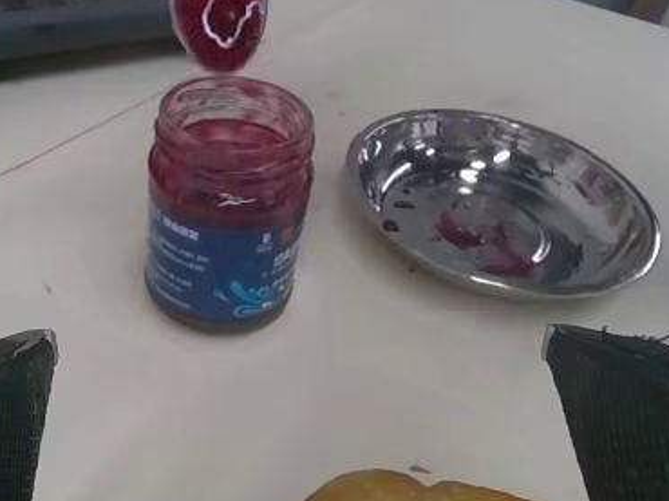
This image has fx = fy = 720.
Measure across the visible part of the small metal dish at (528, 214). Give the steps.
Real size ≈ 13.7 cm
Endpoints: (347, 162), (656, 252)
Size in the image = √((656 − 347)² + (252 − 162)²) = 322 px
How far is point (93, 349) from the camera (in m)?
0.260
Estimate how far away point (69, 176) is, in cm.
33.7
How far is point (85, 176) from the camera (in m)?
0.339
